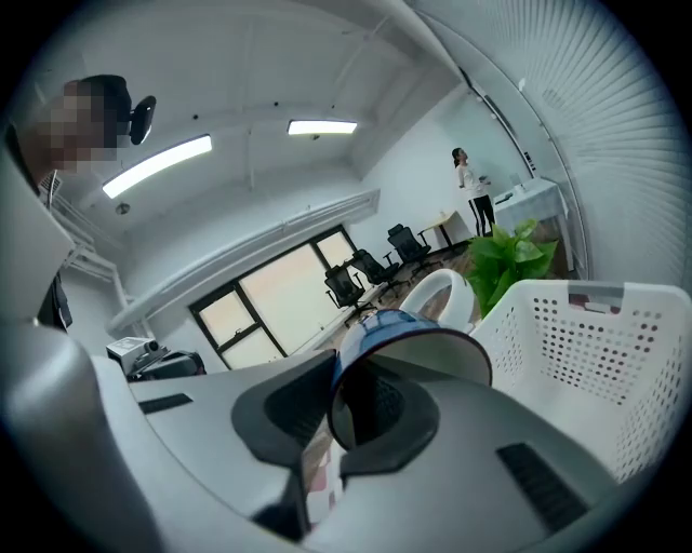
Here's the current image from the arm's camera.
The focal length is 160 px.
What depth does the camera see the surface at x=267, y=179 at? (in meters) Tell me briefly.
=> Approximately 2.85 meters.
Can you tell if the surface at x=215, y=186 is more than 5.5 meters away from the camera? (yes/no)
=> No
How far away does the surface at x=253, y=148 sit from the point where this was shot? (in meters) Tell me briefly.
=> 2.08 meters or so.
